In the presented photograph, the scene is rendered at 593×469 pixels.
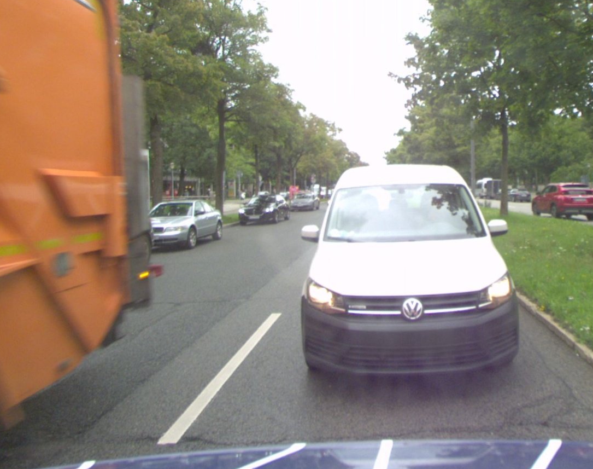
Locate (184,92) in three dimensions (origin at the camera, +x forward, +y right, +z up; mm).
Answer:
(19393, -3938, 5355)

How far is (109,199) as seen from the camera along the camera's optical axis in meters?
4.06

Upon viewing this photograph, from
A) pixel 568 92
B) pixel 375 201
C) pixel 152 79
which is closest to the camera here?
pixel 375 201

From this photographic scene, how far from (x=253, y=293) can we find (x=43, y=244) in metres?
5.41

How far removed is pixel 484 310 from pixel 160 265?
10237mm

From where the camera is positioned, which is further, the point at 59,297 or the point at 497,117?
the point at 497,117

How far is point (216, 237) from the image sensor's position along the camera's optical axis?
1725cm

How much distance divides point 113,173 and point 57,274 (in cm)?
94

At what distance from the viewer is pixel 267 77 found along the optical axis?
2509 cm

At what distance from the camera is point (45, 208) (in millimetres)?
3315

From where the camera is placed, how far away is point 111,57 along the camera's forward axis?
407 centimetres

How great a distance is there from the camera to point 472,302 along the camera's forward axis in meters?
3.56

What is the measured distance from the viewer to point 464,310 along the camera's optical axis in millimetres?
3507

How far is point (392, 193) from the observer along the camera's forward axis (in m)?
5.03

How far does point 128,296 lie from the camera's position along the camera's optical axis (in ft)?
13.8

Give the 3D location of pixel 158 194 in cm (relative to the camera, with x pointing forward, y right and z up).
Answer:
(1983, -485, 159)

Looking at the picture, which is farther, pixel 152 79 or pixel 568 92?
pixel 152 79

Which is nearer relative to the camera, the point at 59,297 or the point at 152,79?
the point at 59,297

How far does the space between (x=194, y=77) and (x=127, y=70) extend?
8.20 ft

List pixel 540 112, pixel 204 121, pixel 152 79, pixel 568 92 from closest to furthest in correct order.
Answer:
1. pixel 568 92
2. pixel 540 112
3. pixel 152 79
4. pixel 204 121

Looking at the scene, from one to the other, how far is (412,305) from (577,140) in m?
66.6

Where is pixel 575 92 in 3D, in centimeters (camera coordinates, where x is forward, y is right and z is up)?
(879, 553, 278)

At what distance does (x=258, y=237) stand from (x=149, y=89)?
626cm
